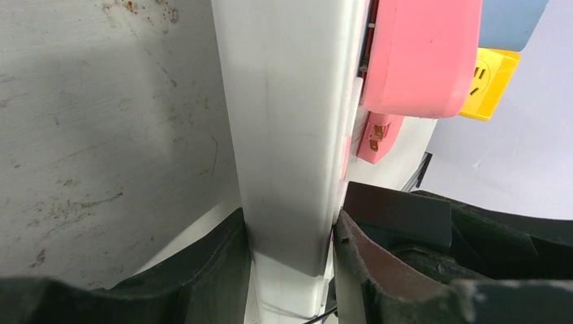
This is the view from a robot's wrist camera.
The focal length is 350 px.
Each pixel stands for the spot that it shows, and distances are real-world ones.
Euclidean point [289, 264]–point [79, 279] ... 6.9 cm
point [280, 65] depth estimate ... 7.4 cm
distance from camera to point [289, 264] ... 13.2 cm
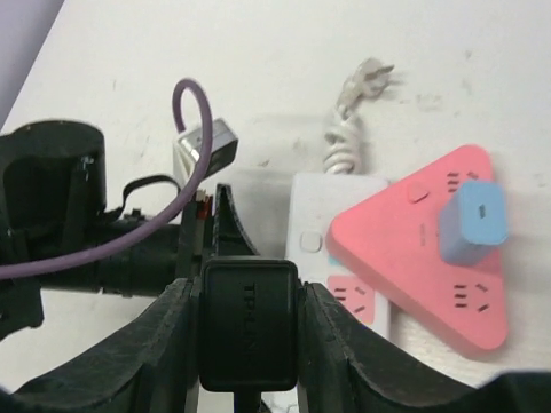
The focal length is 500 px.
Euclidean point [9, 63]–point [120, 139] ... 28.9 cm
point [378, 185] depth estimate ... 39.0 cm
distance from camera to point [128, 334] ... 9.6 cm
